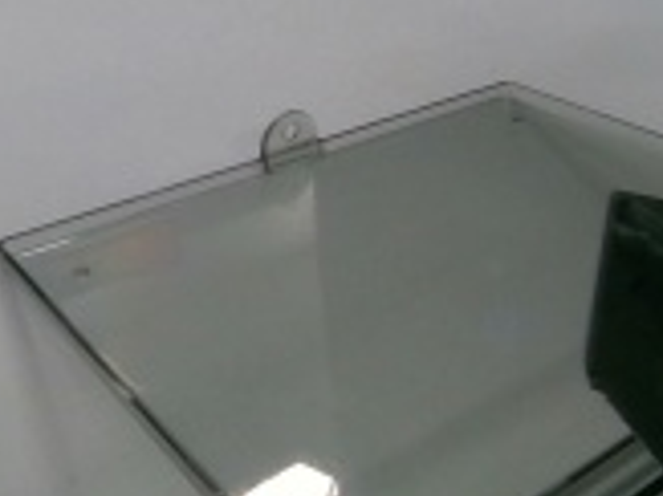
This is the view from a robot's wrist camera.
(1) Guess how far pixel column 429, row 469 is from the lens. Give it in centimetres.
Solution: 19.6 centimetres, roughly.
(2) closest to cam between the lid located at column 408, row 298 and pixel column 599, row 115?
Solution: The lid located at column 408, row 298 is nearer the lens.
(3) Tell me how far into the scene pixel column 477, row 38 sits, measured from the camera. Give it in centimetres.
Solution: It's roughly 33.0 centimetres from the lens.
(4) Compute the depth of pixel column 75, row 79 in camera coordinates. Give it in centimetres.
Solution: Looks like 25.5 centimetres.
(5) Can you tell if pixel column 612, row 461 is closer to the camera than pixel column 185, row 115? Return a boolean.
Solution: true
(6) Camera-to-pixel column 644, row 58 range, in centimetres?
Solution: About 34.9 centimetres from the camera.
